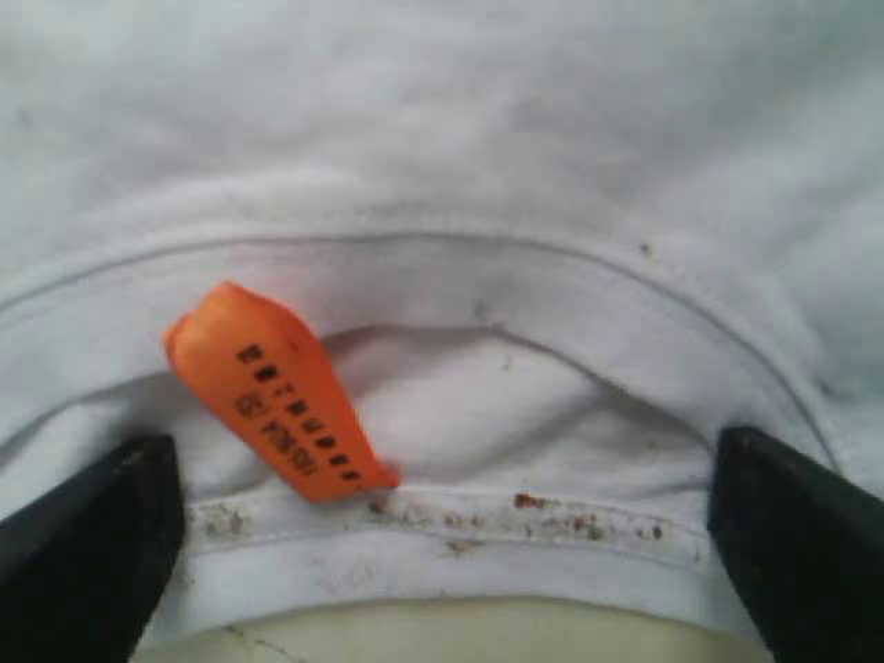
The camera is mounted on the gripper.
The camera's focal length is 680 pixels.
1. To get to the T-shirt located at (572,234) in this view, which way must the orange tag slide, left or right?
right
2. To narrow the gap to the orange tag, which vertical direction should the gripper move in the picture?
up
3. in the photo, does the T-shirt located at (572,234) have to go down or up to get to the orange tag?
down
